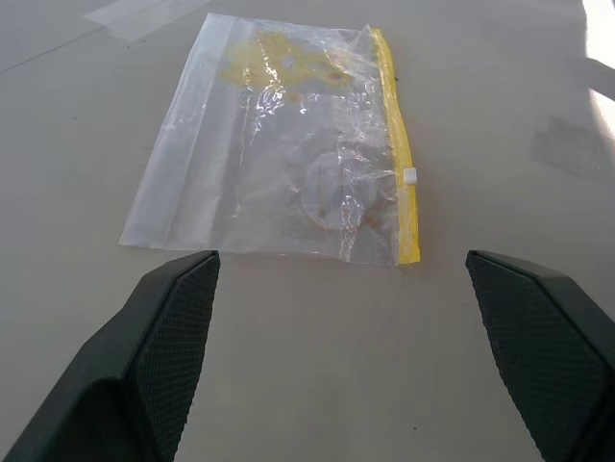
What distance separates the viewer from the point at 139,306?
67 mm

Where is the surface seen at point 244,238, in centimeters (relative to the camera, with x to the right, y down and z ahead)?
(-2.9, 0.2, 17.9)

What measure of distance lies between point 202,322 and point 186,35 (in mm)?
262

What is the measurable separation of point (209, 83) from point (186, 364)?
8.36 inches

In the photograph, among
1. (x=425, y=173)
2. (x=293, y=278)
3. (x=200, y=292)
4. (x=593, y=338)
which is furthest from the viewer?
(x=425, y=173)

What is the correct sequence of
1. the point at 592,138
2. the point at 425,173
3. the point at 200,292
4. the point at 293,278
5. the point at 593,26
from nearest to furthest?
the point at 200,292
the point at 293,278
the point at 425,173
the point at 592,138
the point at 593,26

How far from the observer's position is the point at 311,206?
0.19 meters

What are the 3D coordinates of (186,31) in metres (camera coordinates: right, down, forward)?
(-0.089, -0.151, 0.281)

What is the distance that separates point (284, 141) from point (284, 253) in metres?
0.07

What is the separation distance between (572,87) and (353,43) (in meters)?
0.17

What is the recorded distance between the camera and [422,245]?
18.5 cm

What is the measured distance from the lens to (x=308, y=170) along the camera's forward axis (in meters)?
0.21

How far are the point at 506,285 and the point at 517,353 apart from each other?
0.01 m

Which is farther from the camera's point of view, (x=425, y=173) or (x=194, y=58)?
(x=194, y=58)

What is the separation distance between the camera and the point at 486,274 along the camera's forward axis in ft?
0.31

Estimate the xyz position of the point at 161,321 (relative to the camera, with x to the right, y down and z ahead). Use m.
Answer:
(-0.025, 0.015, 0.065)

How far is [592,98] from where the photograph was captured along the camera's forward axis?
283mm

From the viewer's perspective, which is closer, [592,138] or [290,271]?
[290,271]

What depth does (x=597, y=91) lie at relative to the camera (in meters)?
0.29

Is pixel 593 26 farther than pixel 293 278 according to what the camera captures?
Yes

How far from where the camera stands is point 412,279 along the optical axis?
0.567 feet

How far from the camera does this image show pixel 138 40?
27.1 centimetres

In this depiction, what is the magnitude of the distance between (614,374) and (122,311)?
82 millimetres
